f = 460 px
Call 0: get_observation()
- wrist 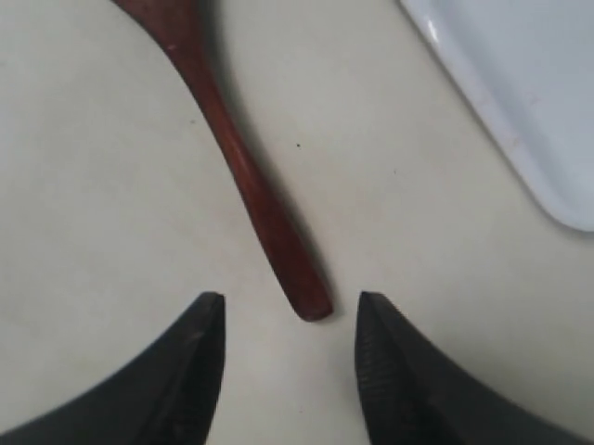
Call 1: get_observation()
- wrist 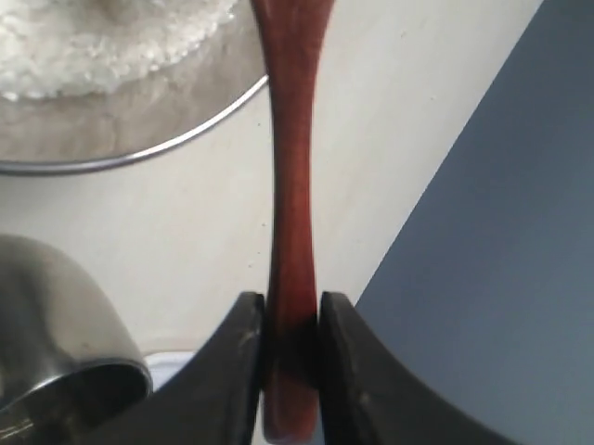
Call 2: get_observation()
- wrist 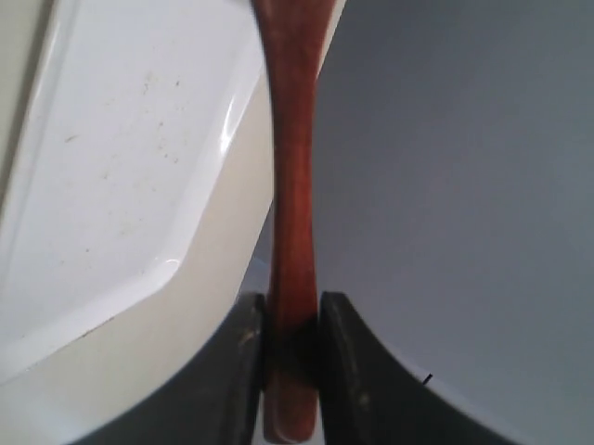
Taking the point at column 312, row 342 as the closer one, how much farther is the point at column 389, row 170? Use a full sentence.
The depth gap between the point at column 312, row 342 and the farther point at column 389, row 170 is 67.1 centimetres.
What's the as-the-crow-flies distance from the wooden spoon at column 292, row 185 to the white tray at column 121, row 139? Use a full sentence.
The wooden spoon at column 292, row 185 and the white tray at column 121, row 139 are 18.4 centimetres apart.
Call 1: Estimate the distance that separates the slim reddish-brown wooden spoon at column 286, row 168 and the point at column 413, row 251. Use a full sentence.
A string stretched from the slim reddish-brown wooden spoon at column 286, row 168 to the point at column 413, row 251 would measure 46.6 centimetres.
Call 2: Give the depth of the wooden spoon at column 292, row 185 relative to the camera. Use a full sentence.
The camera's distance to the wooden spoon at column 292, row 185 comes out to 9.7 centimetres.
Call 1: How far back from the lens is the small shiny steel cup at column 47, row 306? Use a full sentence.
In camera coordinates, the small shiny steel cup at column 47, row 306 has a depth of 13.4 centimetres.
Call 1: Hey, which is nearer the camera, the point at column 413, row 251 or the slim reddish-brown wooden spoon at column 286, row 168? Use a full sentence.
The nearer to the camera, of the point at column 413, row 251 and the slim reddish-brown wooden spoon at column 286, row 168, is the slim reddish-brown wooden spoon at column 286, row 168.
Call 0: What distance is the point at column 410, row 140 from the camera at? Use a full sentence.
From the lens, the point at column 410, row 140 is about 16.5 centimetres away.
